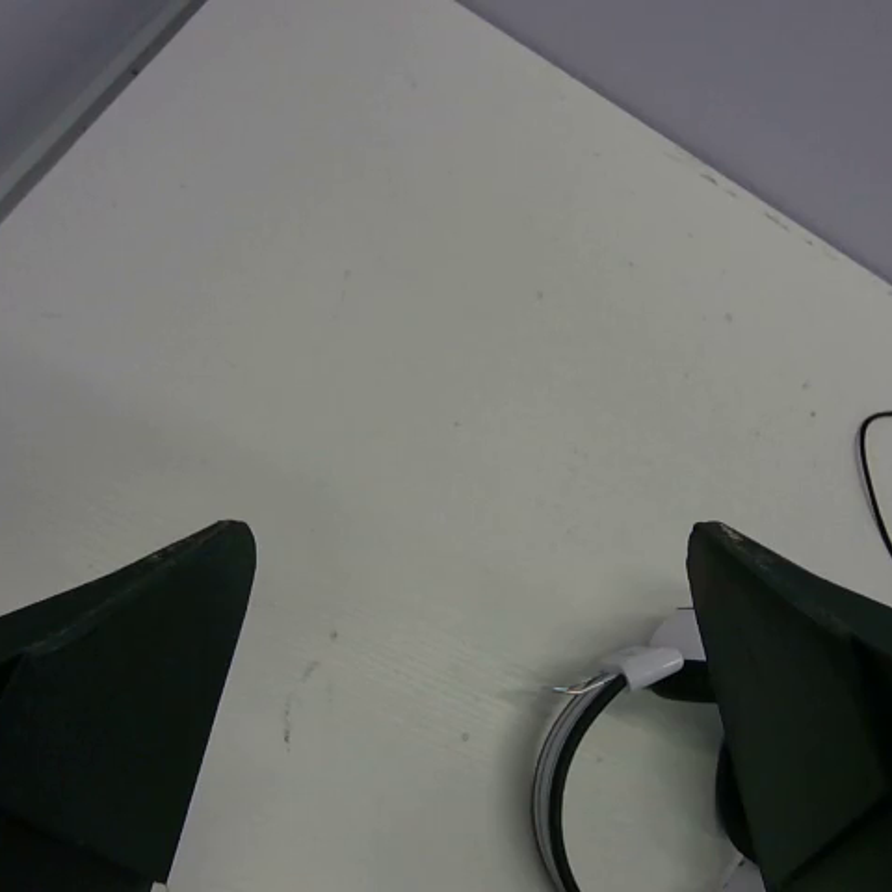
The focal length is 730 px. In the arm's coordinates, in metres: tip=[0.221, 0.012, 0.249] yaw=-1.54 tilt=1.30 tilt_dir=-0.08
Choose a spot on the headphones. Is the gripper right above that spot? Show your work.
Headphones: at (552, 790)
Spot straight below the gripper: (294, 669)
Error right in the picture: about 0.141 m
Error up in the picture: about -0.059 m
Picture right, in the arm's axes = (cos(yaw), sin(yaw)) = (cos(-1.54), sin(-1.54)) = (0.031, -1.000)
Picture up, in the arm's axes = (-sin(yaw), cos(yaw)) = (1.000, 0.031)
Move = error right * picture right + error up * picture up = 0.141 * (0.031, -1.000) + (-0.059) * (1.000, 0.031) = (-0.055, -0.143) m
Target = tip + move = (0.221, 0.012) + (-0.055, -0.143) = (0.166, -0.131) m
Length of the move = sqrt((-0.055)^2 + (-0.143)^2) = 0.153 m
Lined up (within 0.02 m)? 0.153 >= 0.02, so no
